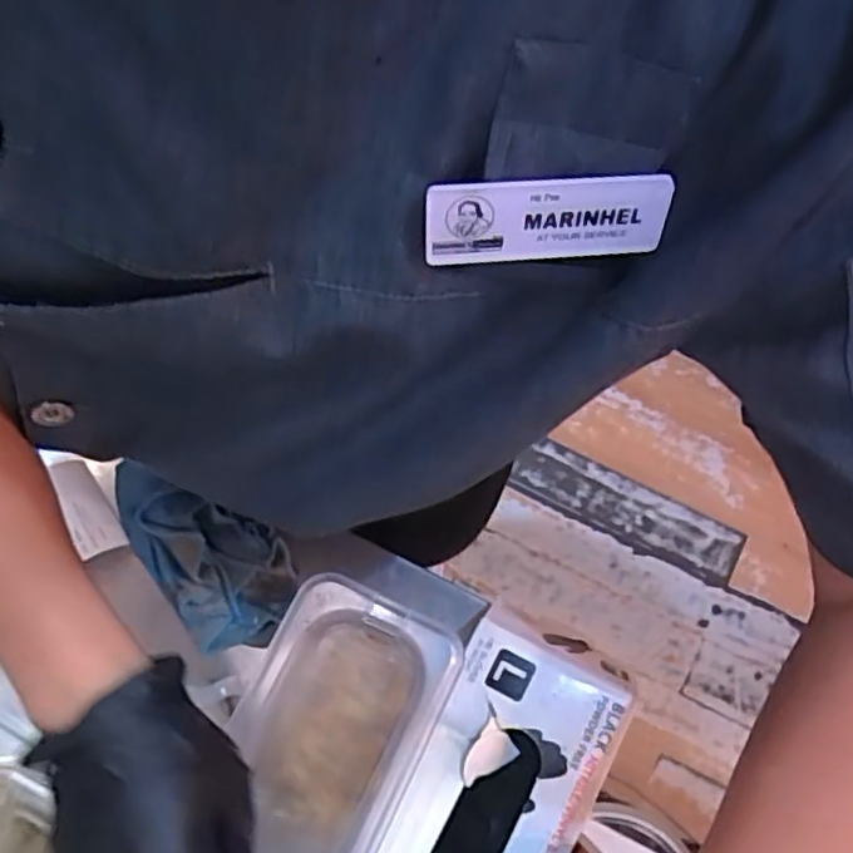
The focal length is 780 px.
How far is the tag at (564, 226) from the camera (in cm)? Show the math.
Edges: (425, 226), (668, 213)
Physical span ≈ 7.4 cm
Span in pixels = √((668 − 425)² + (226 − 213)²) = 243 px
Depth = focal length × physical span ÷ span in pixels = 780 × 7.4 ÷ 243 = 23.8 cm
